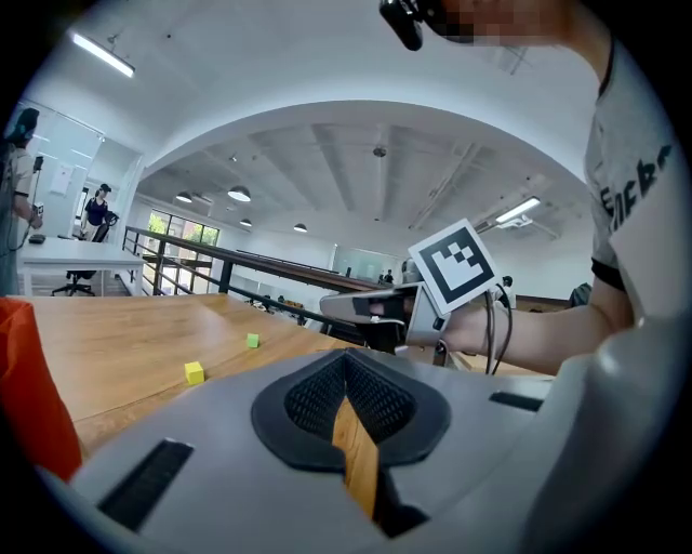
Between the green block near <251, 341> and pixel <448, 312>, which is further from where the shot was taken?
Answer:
The green block near <251, 341>.
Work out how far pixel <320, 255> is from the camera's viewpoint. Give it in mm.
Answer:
5877 mm.
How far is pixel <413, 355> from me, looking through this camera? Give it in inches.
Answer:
5.7 in.
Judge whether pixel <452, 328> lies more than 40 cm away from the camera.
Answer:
No.
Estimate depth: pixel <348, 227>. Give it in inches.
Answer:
229.2 in.
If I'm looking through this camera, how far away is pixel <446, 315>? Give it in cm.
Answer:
12.0 cm.
